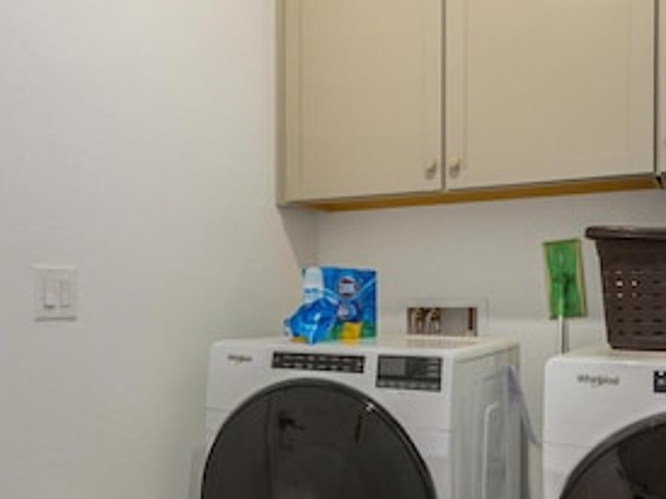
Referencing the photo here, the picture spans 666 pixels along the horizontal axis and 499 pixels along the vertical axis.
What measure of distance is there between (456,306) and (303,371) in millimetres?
891

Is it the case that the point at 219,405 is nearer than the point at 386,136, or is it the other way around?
the point at 219,405

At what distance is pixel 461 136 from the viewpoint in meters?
2.03

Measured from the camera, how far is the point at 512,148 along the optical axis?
197 centimetres

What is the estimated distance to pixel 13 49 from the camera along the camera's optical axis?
143cm

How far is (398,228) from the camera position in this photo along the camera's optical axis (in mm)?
2437

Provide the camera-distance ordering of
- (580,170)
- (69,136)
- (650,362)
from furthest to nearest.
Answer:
(580,170) > (69,136) > (650,362)

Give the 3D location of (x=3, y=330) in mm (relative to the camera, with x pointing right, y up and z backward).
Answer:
(-692, -172, -1356)

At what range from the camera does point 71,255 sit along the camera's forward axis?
1520 mm

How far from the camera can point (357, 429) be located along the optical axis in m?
1.48

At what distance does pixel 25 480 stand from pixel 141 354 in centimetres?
43

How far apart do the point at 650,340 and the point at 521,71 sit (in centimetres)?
83

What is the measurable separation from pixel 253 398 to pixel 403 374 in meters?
0.38

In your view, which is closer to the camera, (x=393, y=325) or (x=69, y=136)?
(x=69, y=136)

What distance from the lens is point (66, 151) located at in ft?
5.02

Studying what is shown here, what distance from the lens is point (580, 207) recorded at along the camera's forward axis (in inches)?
85.3

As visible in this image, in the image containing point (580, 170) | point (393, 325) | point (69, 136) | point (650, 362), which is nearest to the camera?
point (650, 362)

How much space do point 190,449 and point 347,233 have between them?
1020mm

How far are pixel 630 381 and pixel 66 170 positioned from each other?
1254 mm

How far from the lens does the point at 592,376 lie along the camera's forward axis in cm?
129

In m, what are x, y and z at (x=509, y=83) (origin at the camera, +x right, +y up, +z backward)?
(0.48, 0.45, -1.97)

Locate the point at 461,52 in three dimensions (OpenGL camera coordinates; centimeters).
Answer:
(36, 56, -203)

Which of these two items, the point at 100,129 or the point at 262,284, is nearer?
the point at 100,129
